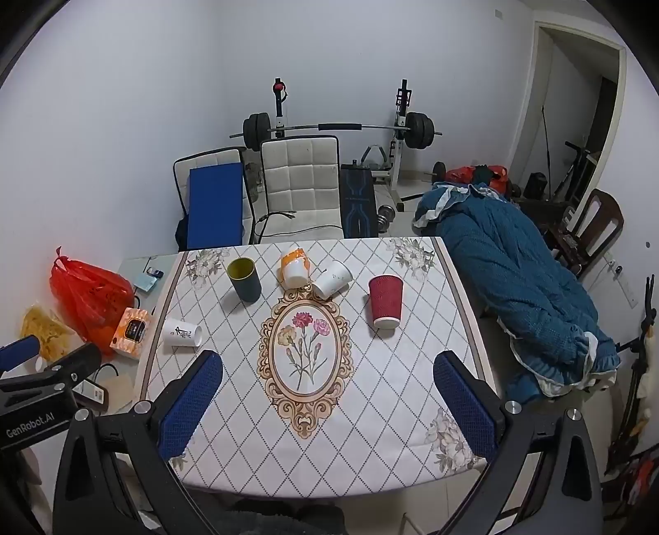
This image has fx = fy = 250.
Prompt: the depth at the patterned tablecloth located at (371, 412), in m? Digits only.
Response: 0.440

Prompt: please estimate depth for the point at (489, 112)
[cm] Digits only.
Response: 170.7

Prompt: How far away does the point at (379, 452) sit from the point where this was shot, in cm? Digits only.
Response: 38.6

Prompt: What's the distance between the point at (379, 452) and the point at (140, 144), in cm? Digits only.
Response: 138.6

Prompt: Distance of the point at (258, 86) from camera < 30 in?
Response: No

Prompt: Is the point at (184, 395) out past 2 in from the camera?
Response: Yes

